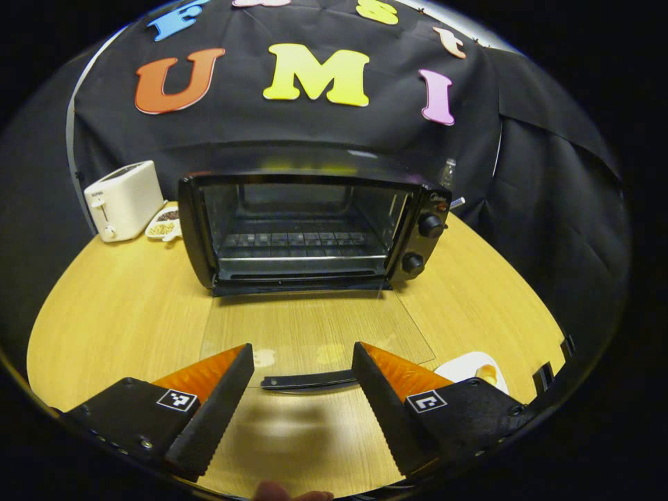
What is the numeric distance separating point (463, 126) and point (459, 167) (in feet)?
0.645

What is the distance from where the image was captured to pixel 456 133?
644mm

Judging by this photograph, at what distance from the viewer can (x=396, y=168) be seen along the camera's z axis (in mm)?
288

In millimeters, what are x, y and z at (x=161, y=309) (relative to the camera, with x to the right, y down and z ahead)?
(-228, 90, 222)

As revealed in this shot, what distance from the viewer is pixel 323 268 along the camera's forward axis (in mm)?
294

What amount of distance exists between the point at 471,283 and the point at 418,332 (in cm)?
19.2

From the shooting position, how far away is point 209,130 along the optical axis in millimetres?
474

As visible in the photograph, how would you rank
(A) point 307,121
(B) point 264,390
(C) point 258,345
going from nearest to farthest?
1. (B) point 264,390
2. (C) point 258,345
3. (A) point 307,121

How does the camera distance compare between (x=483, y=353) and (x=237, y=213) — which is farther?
(x=237, y=213)

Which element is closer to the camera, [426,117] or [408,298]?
[408,298]

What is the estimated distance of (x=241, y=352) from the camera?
0.117 m

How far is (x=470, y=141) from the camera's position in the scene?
0.659 meters

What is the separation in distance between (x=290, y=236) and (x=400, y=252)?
0.163m

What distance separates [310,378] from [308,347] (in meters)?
0.050

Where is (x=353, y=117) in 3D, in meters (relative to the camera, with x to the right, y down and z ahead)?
(0.073, -0.472, 0.579)

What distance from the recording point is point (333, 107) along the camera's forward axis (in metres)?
0.549

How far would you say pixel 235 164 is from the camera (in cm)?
20.7

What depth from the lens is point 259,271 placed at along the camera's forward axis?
0.270m

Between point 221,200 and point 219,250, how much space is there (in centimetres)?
7.9

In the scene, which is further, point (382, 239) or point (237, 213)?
point (237, 213)

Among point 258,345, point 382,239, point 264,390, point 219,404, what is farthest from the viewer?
point 382,239

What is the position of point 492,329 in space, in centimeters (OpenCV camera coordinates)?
(26.9, 14.4, 27.9)

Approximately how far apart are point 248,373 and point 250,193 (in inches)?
14.20
